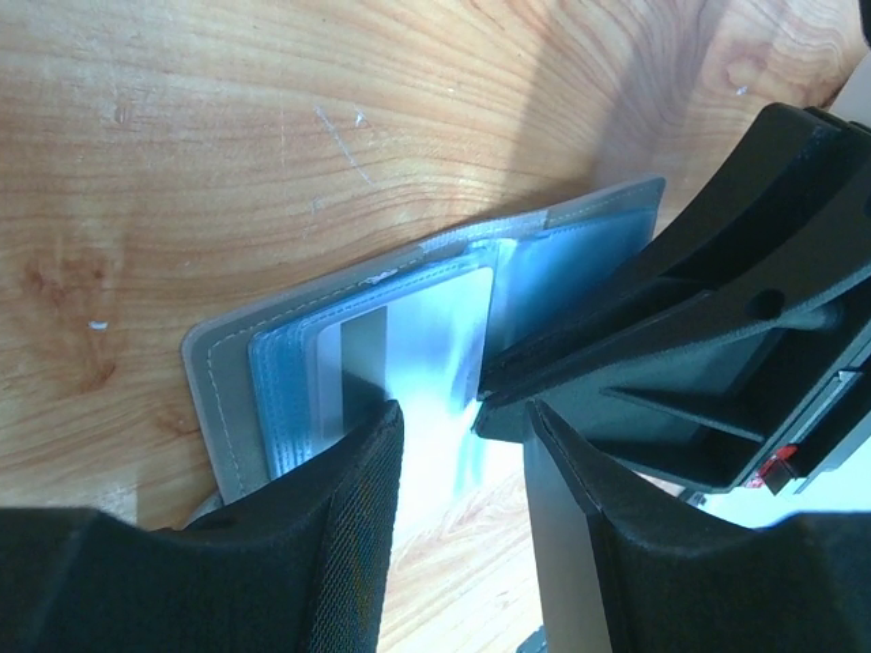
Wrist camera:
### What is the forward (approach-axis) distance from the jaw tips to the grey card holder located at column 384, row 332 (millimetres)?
roughly 8 millimetres

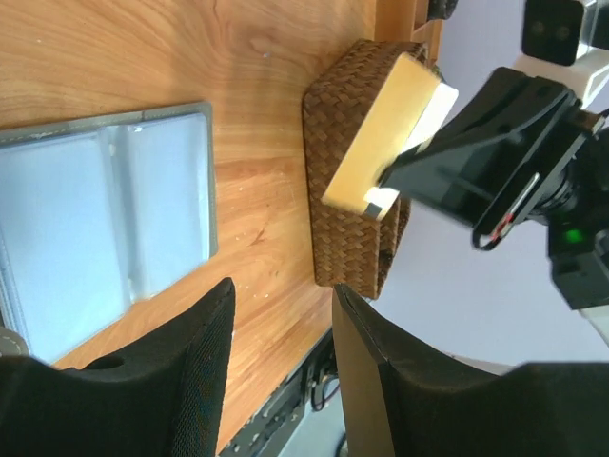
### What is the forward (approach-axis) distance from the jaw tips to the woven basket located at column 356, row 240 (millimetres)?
roughly 205 millimetres

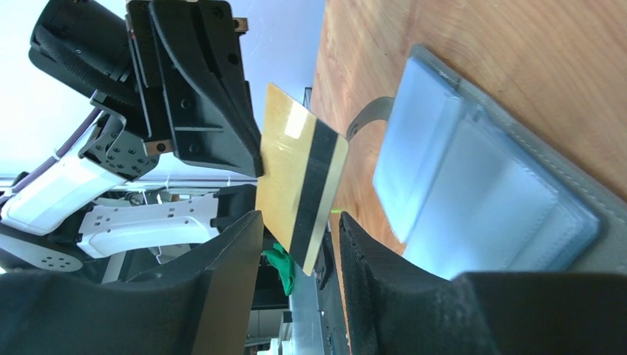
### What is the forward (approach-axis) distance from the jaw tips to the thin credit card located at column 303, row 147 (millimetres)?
roughly 14 millimetres

